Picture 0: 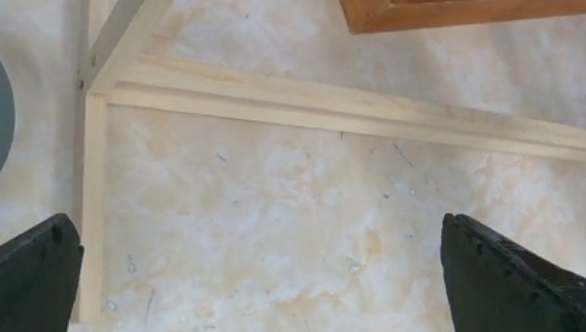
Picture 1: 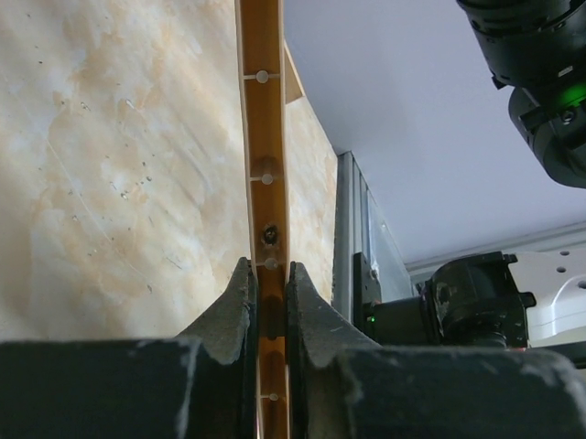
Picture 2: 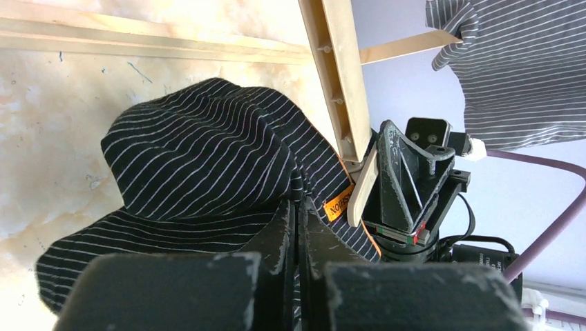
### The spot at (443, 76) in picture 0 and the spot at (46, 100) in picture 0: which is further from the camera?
spot at (443, 76) in picture 0

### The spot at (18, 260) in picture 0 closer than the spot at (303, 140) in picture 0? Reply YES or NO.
YES.

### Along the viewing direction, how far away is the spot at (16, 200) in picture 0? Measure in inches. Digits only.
13.0

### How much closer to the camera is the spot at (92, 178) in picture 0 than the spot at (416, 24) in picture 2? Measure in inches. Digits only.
7.7

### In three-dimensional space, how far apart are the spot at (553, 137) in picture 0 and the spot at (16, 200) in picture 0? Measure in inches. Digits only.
15.2

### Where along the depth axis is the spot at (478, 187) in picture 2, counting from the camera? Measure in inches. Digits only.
24.7

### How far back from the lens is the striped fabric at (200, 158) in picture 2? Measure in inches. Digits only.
5.3

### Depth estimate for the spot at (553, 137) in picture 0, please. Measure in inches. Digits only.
19.1

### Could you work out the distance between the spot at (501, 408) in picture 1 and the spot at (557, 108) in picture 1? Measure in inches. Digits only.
9.4

